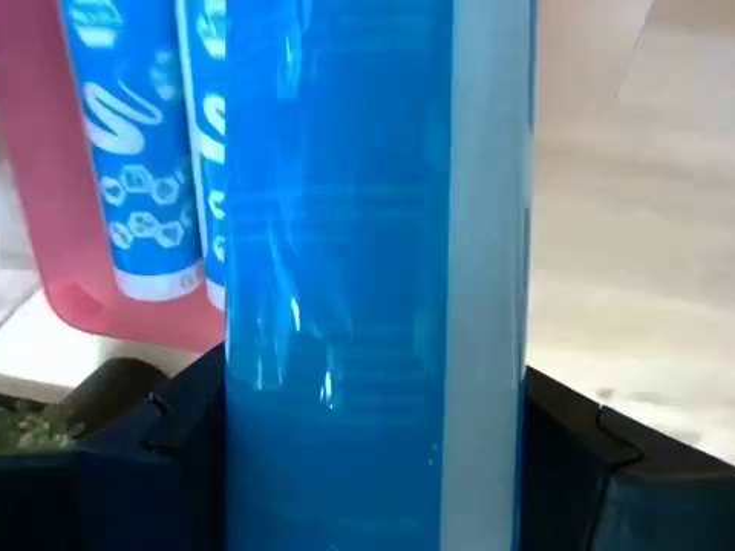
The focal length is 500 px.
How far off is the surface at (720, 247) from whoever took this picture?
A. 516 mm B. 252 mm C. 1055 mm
B
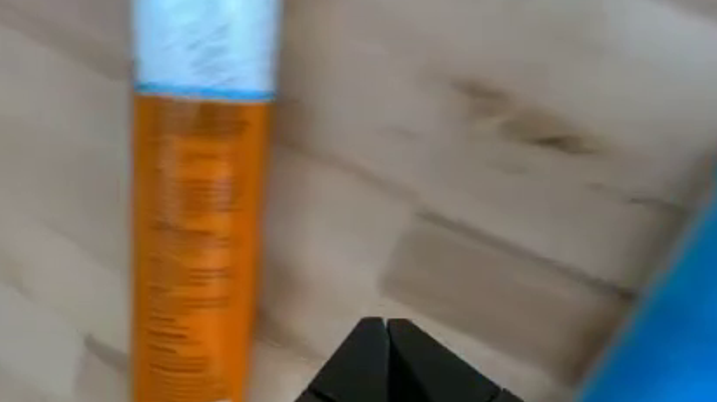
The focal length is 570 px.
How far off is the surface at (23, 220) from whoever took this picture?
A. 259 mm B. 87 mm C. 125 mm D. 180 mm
A
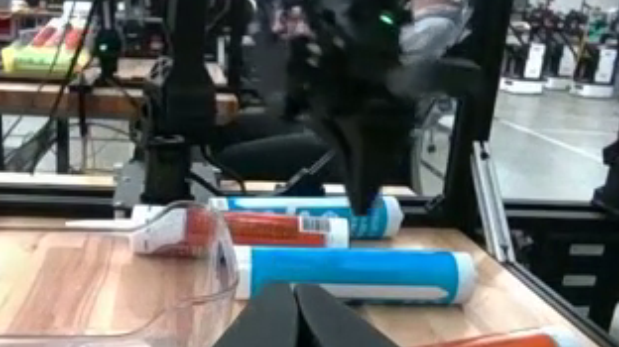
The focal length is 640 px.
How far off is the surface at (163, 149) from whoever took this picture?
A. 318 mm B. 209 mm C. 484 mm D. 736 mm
D
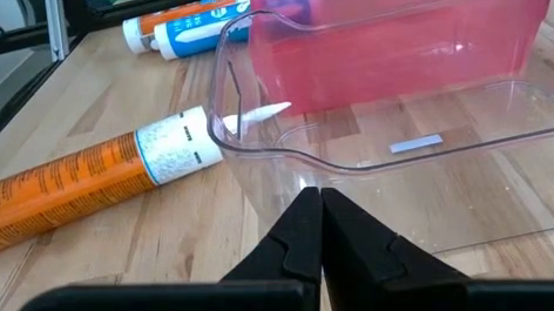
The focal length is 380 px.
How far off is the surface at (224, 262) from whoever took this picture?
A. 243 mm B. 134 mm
A
